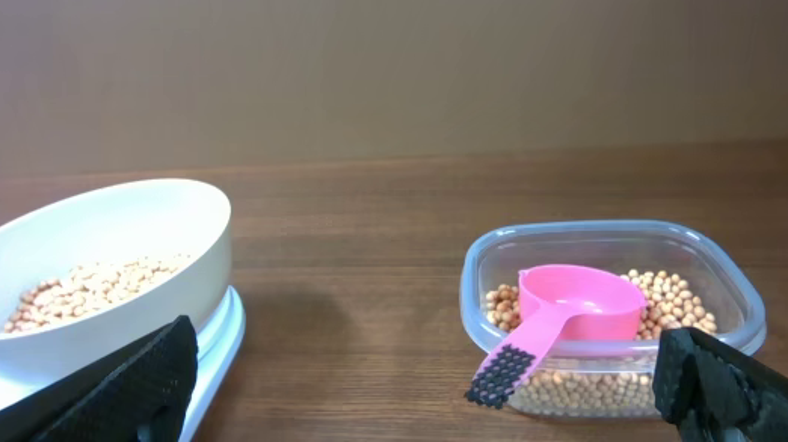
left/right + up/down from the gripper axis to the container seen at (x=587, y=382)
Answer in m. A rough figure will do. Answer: right 0.08 metres / down 0.14 metres
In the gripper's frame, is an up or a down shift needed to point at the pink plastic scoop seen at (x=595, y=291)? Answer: down
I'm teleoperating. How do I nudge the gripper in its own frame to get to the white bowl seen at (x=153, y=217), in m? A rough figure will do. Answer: left 0.22 metres / down 0.12 metres / forward 0.26 metres
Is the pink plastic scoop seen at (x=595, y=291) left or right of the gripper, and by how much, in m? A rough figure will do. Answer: right 0.10 metres
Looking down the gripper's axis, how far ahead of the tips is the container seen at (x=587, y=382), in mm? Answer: 116 millimetres
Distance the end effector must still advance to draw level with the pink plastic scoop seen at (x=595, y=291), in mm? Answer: 186 millimetres
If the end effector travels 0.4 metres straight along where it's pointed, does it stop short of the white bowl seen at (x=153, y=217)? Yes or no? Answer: no
